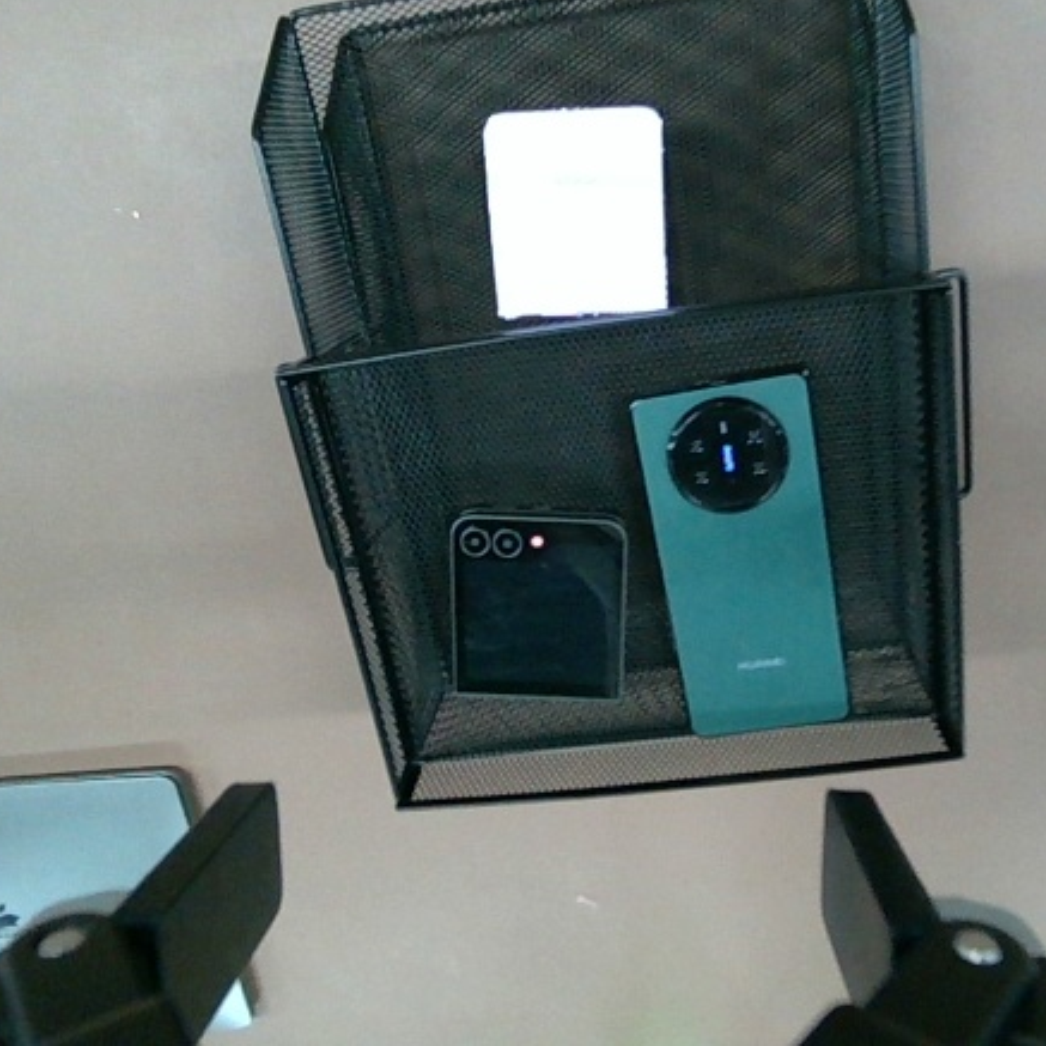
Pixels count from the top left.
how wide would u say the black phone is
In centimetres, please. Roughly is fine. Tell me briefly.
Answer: roughly 8 centimeters
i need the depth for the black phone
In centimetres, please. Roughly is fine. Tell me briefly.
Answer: Its depth is about 42 centimeters.
